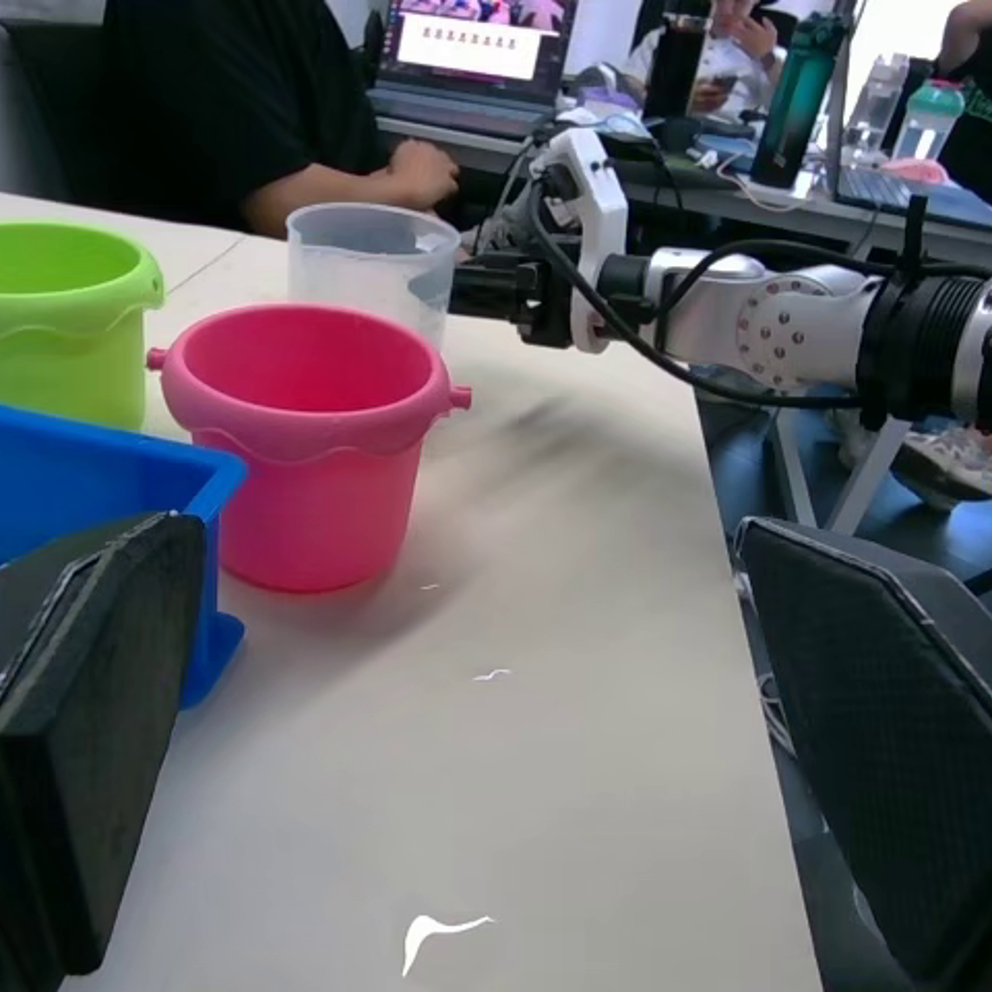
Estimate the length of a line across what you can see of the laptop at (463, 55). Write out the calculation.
Physical span ~ 31.0 cm
Edges: (386, 42), (563, 73)
Span in the image = sqrt((563 - 386)**2 + (73 - 42)**2) = 180 px
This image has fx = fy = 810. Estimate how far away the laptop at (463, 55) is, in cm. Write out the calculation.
Distance = focal length * physical span / span in the image = 810 * 31.0 / 180 = 139.5 cm
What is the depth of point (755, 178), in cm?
113.2
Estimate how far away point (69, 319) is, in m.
0.330
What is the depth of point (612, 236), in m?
0.417
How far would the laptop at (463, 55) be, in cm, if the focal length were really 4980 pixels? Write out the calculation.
Distance = focal length * physical span / span in the image = 4980 * 31.0 / 180 = 857.7 cm
